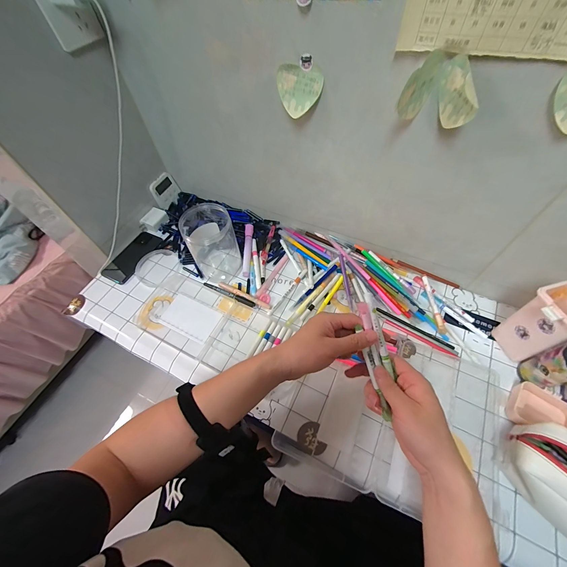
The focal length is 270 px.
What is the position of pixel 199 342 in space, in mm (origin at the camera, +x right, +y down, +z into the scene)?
(-168, 118, 539)

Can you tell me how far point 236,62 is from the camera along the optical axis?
17.38 inches

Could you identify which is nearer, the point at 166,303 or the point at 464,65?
the point at 464,65

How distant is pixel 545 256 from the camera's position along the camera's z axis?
1.471 feet

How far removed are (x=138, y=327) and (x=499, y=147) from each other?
26.79 inches

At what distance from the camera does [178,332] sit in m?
0.553

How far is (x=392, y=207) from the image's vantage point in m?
0.498

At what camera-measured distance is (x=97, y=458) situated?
30.6 centimetres

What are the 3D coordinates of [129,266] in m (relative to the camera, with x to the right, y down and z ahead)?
(-0.389, -0.044, 0.677)

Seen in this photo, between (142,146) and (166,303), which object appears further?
(142,146)

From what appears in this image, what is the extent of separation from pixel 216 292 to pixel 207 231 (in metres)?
0.137

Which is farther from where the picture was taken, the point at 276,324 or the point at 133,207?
the point at 133,207

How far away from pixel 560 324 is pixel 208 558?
1.777 ft

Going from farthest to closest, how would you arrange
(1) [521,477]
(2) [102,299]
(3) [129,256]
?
(3) [129,256]
(2) [102,299]
(1) [521,477]

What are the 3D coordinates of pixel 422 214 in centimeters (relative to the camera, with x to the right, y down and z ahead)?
(24.9, -12.3, 48.1)

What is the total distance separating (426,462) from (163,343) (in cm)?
47.9

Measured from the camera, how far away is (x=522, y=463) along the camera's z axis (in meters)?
0.356

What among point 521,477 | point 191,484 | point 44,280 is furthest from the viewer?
point 44,280

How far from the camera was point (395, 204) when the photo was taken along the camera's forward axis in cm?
48.9

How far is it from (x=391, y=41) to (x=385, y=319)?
43.2 cm

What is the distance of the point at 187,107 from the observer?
0.555 metres

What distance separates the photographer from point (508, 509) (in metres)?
0.381

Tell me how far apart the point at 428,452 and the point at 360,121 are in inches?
17.69
